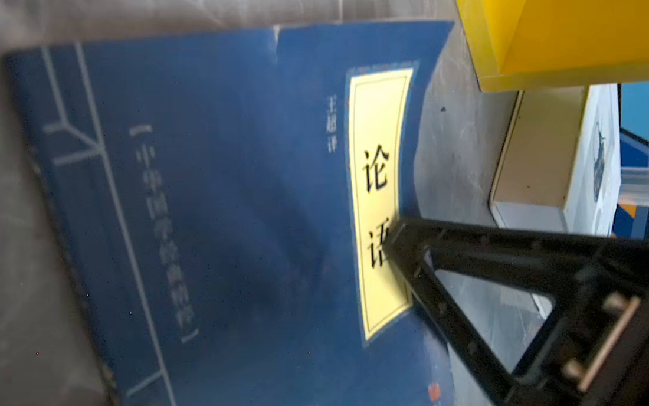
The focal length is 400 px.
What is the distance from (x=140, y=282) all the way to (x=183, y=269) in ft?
0.035

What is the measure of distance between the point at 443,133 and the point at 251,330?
0.491 feet

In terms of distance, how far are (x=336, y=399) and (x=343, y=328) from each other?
0.99 inches

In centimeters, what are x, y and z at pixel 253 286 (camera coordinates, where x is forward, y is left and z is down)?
(11.1, 2.1, 2.2)

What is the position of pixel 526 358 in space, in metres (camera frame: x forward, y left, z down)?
(0.130, -0.062, 0.046)

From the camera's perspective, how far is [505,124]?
0.958 ft

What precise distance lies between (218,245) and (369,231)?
2.66 inches

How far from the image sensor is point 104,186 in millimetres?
78

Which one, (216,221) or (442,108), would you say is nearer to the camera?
(216,221)

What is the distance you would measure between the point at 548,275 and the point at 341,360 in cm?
7.5

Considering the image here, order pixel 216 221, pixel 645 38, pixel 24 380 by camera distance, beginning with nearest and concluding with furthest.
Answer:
pixel 24 380, pixel 216 221, pixel 645 38

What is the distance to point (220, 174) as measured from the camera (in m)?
0.098

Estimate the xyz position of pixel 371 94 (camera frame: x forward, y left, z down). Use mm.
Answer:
(138, -15, -34)

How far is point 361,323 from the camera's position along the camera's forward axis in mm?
154

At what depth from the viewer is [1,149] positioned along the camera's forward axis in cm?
6.8

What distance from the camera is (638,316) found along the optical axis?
0.112 metres

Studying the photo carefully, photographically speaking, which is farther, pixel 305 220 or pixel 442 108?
pixel 442 108

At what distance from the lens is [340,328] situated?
0.474 feet

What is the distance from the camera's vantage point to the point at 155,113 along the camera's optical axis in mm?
84

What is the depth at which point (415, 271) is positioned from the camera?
0.493 ft

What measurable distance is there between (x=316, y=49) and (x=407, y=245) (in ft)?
0.251

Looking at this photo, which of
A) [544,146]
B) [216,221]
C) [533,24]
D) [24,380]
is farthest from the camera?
[544,146]

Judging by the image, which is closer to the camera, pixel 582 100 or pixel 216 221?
pixel 216 221
